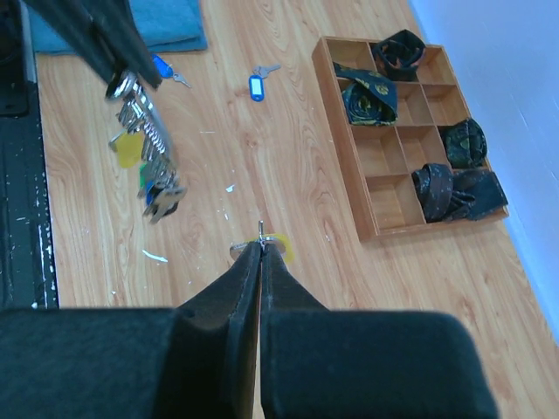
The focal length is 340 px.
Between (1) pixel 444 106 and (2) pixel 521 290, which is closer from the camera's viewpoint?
(2) pixel 521 290

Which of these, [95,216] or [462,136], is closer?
[95,216]

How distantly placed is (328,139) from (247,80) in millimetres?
164

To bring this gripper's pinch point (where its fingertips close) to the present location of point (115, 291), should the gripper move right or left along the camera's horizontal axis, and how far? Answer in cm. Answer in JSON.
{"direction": "left", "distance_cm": 18.6}

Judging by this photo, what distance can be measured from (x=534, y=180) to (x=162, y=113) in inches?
24.48

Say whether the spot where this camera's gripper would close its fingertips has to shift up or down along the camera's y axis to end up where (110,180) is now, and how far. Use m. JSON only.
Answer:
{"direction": "up", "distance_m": 0.055}

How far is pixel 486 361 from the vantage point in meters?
0.513

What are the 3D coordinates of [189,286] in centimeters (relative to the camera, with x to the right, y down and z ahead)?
(-11.1, 10.1, 42.9)

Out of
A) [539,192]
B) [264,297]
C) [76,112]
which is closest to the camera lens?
[264,297]

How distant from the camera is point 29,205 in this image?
40.6cm

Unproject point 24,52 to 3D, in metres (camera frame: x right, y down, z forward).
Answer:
(-0.344, -0.211, 0.459)

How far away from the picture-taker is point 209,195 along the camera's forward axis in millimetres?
474

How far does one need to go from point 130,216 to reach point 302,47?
0.418 metres

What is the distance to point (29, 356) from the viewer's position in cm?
3.0

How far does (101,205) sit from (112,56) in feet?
1.133

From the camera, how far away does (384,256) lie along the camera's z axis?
20.56 inches

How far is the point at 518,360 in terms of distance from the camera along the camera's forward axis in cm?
53.0

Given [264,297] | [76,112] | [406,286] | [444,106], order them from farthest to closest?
[444,106]
[406,286]
[76,112]
[264,297]

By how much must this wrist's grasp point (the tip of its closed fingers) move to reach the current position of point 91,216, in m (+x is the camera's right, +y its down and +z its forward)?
(-0.226, -0.007, 0.273)

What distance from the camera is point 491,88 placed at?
0.620 meters

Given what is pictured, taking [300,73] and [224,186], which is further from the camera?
[300,73]

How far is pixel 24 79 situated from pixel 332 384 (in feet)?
1.860

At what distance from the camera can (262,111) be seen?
543 millimetres

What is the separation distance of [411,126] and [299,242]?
27.3cm

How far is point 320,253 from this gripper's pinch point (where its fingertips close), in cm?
35.5

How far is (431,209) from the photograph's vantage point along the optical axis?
1.646ft

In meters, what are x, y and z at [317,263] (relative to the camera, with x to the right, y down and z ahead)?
(0.058, 0.080, 0.488)
